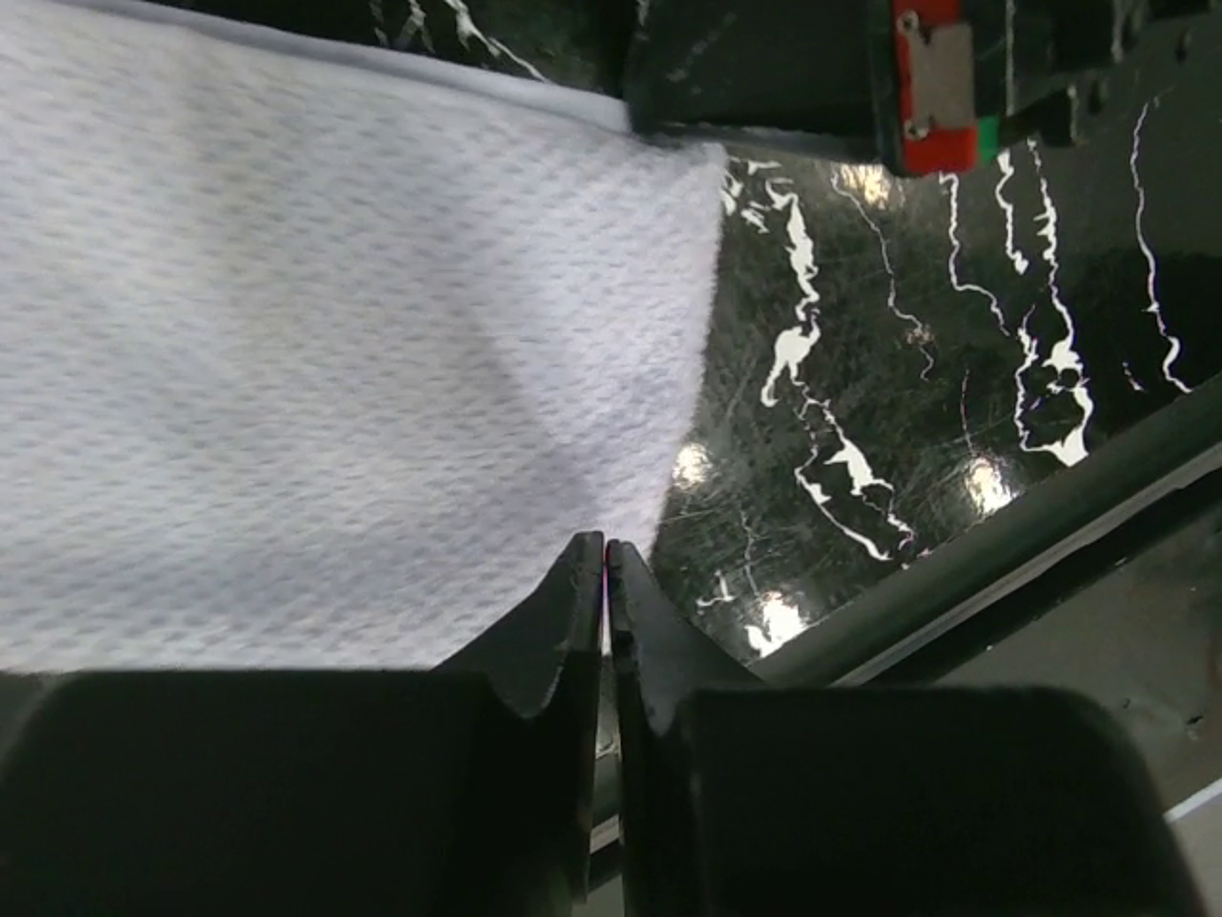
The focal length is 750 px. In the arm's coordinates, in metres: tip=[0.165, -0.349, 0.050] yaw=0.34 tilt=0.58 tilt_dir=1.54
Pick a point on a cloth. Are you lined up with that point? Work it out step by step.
Cloth: pixel (354, 323)
Where the gripper would land: (575, 503)
Gap right in the picture ≈ -0.046 m
Gap up in the picture ≈ 0.044 m
Picture right, in the arm's axes = (cos(yaw), sin(yaw)) = (cos(0.34), sin(0.34)) = (0.943, 0.333)
Picture up, in the arm's axes = (-sin(yaw), cos(yaw)) = (-0.333, 0.943)
Move = gap right · picture right + gap up · picture up = -0.046 · (0.943, 0.333) + 0.044 · (-0.333, 0.943) = (-0.058, 0.026) m
Goal = tip + move = (0.165, -0.349) + (-0.058, 0.026) = (0.107, -0.323) m
Distance to move = √((-0.058)² + 0.026²) = 0.064 m
Lined up (within 0.02 m)? 0.064 ≥ 0.02, so no
